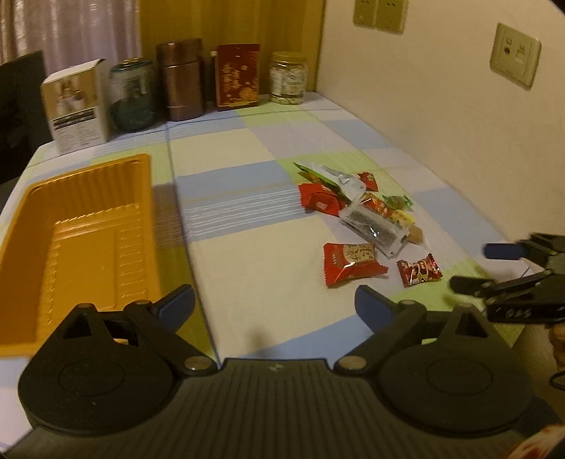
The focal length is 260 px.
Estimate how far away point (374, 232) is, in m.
0.304
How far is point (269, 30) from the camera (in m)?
0.581
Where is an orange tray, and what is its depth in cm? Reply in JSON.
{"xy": [79, 241], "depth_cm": 28.5}
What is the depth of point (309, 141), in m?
0.508
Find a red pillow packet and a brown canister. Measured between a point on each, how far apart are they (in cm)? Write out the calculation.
Red pillow packet: pixel (344, 260), depth ≈ 26.3 cm
Brown canister: pixel (181, 64), depth ≈ 48.2 cm
Gap in the image plane ≈ 48.0 cm
Depth gap = 48.2 − 26.3 = 21.9 cm
Distance = √(gap in the image plane² + depth gap²) = √(48.0² + 21.9²) = 52.8 cm
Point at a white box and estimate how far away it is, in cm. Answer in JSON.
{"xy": [75, 93], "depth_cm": 37.9}
